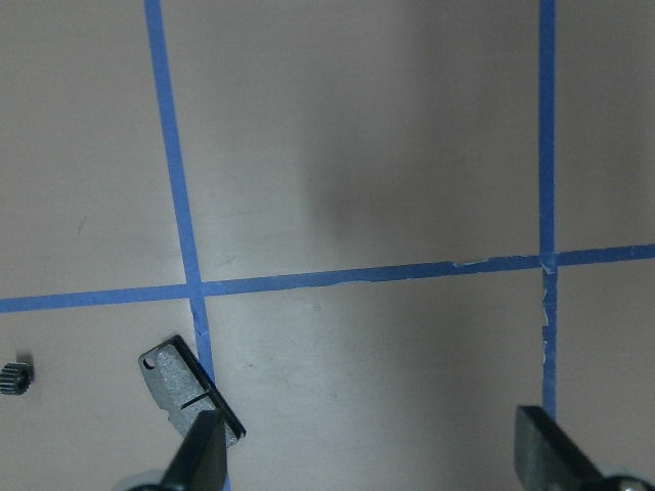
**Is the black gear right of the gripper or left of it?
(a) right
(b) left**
(b)

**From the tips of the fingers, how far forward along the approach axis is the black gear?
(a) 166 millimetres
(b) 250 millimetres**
(a)

